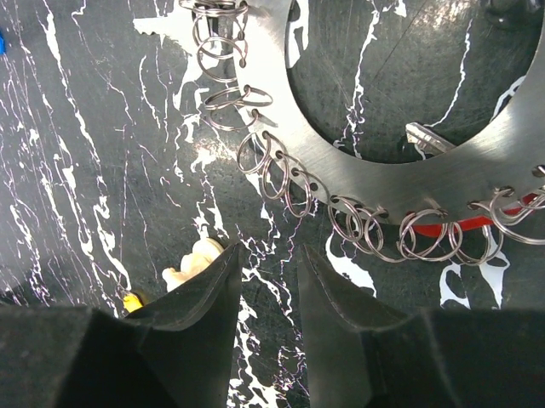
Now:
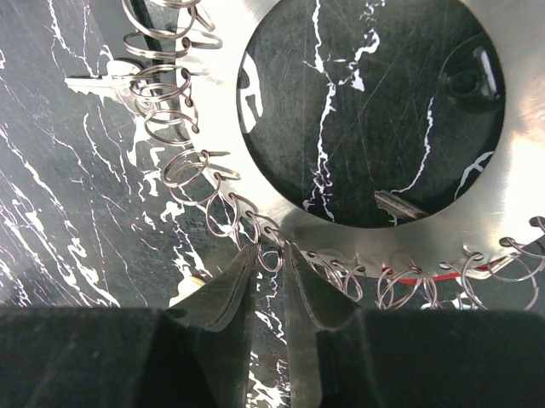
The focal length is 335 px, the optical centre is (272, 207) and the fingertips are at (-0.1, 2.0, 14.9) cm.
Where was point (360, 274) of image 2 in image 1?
[384, 221]
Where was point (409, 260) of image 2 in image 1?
[435, 200]
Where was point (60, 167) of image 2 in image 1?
[106, 115]
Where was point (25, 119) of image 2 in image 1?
[88, 65]
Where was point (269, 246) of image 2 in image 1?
[293, 197]
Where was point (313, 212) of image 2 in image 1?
[343, 150]
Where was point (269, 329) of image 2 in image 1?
[277, 304]
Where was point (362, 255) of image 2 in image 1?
[387, 197]
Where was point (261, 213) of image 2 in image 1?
[291, 153]
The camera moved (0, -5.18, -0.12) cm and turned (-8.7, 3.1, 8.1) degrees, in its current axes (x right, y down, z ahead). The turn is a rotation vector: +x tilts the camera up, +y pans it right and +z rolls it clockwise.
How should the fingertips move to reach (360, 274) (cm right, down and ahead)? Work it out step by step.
Match in image 1: (384, 221)
Lens distortion: small
Corrected for the turn = (384, 221) rotated by (8.7, -3.1, -8.1) degrees = (362, 156)
Disparity in y = 156 - 274 = -118 px
Pixels from centre = 156 - 207 = -51 px
Depth = (focal length · move down - pixels from centre · move ahead) / disparity = (335 · (-5.18) - (-51) · (-0.12)) / (-118) = (-1735.3 - 6.12) / (-118) = -1741.42 / (-118) = 14.8 cm
Right of the camera = (x - centre x) · depth / focal length = (360 - 272) · 14.8 / 335 = 3.9 cm
Down from the camera = (y - centre y) · depth / focal length = (274 - 207) · 14.8 / 335 = 3.0 cm
Offset = (right, down, depth) - fingertips = (3.9, 3.0, 14.8) - (-0.1, 2.0, 14.9) = (4.0, 1.0, -0.1) cm
If I closed now, would that point be between the fingertips? maybe
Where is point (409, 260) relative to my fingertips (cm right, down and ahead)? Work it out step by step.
Match in image 1: (435, 200)
Lens distortion: small
Corrected for the turn = (435, 200) rotated by (8.7, -3.1, -8.1) degrees = (410, 128)
Disparity in y = 128 - 260 = -132 px
Pixels from centre = 128 - 207 = -79 px
Depth = (focal length · move down - pixels from centre · move ahead) / disparity = (335 · (-5.18) - (-79) · (-0.12)) / (-132) = (-1735.3 - 9.48) / (-132) = -1744.78 / (-132) = 13.2 cm
Right of the camera = (x - centre x) · depth / focal length = (409 - 272) · 13.2 / 335 = 5.4 cm
Down from the camera = (y - centre y) · depth / focal length = (260 - 207) · 13.2 / 335 = 2.1 cm
Offset = (right, down, depth) - fingertips = (5.4, 2.1, 13.2) - (-0.1, 2.0, 14.9) = (5.5, 0.1, -1.7) cm
If I closed now, would that point be between the fingertips? no
